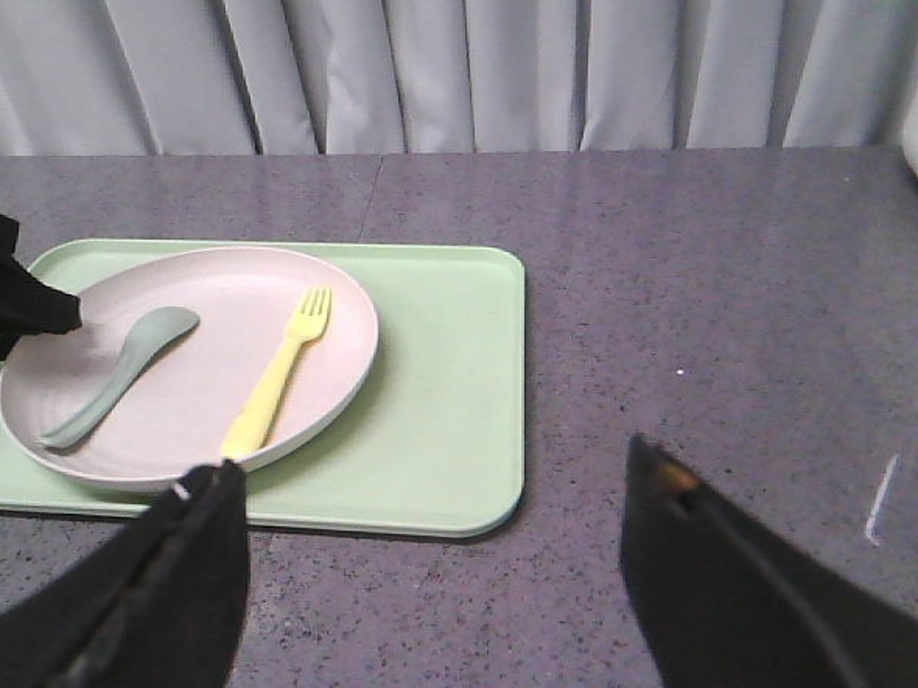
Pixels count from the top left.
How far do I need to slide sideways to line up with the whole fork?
0.080 metres left
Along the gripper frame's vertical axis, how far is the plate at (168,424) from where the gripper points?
0.154 metres down
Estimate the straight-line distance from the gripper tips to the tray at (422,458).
approximately 0.311 metres
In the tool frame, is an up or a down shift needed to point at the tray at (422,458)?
down
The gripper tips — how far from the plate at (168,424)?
approximately 0.369 metres
